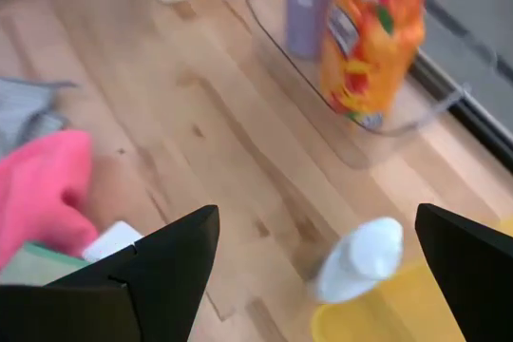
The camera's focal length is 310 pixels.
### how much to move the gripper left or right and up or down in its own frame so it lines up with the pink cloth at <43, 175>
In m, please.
Left 0.258 m, then down 0.057 m

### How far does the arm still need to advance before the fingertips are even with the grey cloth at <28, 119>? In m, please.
About 0.261 m

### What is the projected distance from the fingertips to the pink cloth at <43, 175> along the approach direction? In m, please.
About 0.181 m

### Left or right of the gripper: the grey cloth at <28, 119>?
Left

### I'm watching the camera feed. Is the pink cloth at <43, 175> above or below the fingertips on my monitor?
Above

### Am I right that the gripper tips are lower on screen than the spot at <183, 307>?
No

